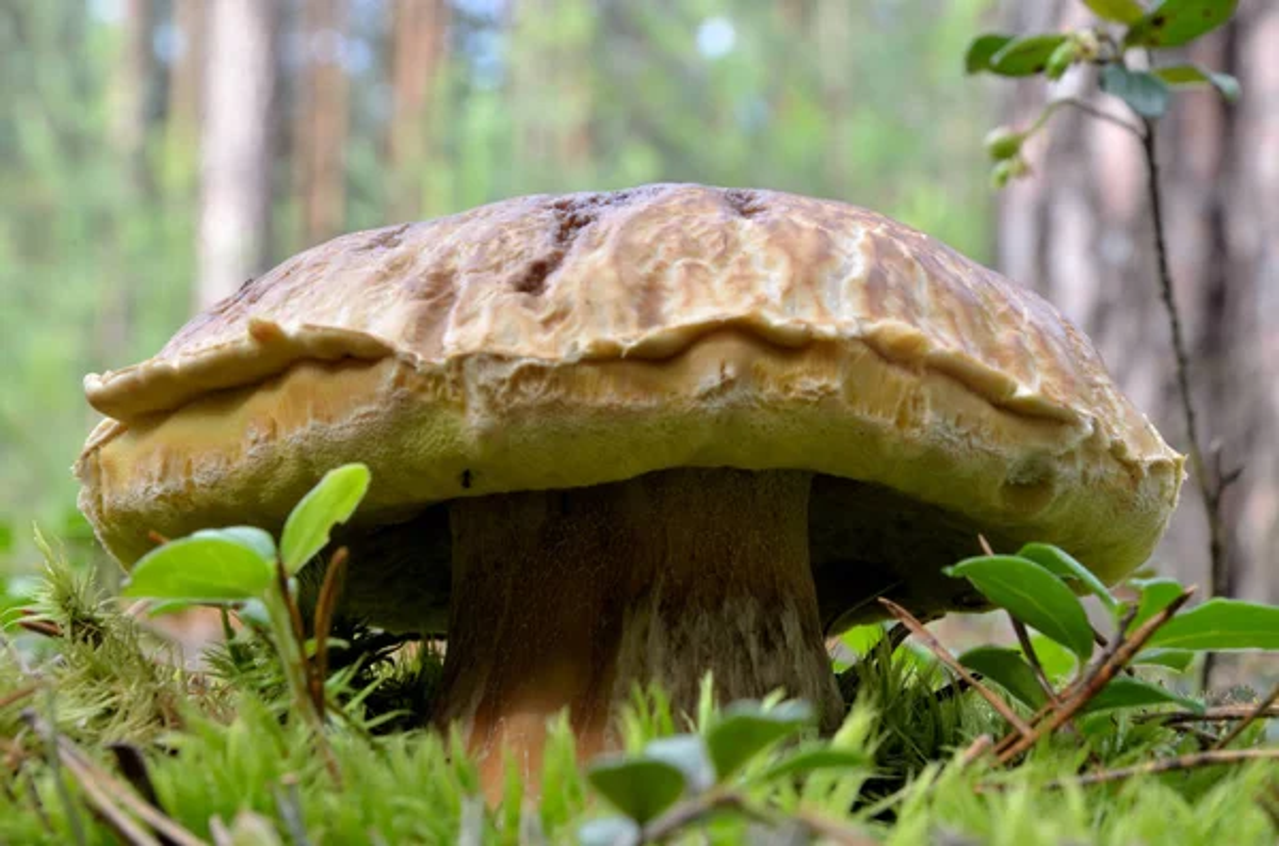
**Depth reading at the thick mushroom stem in millimetres?**
291

**Depth reading at the mushroom in millimetres?**
253

**Depth reading at the green plant sprig @ column 263, row 578 in millimetres?**
231

**The green plant sprig @ column 263, row 578 width in millimetres?**
30

**How long is the mushroom, measured along its longest visible side in millimetres?**
171

**how far away is the green plant sprig @ column 263, row 578 from the thick mushroom stem @ column 627, row 606
Answer in millimetres.**
78

